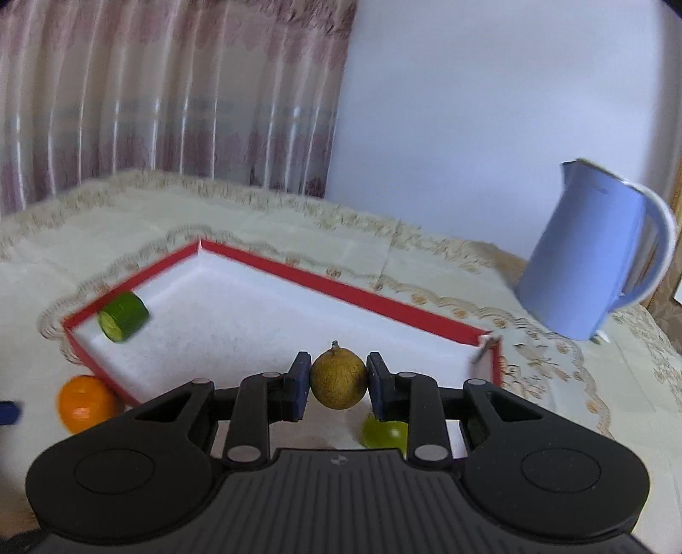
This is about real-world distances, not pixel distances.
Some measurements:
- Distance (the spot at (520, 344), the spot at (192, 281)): 14.7 inches
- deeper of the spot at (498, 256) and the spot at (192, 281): the spot at (498, 256)
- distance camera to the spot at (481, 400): 3.0 inches
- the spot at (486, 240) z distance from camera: 39.5 inches
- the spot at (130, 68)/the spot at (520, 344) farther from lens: the spot at (130, 68)
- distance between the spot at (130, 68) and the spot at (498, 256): 41.5 inches
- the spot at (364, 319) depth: 11.6 inches
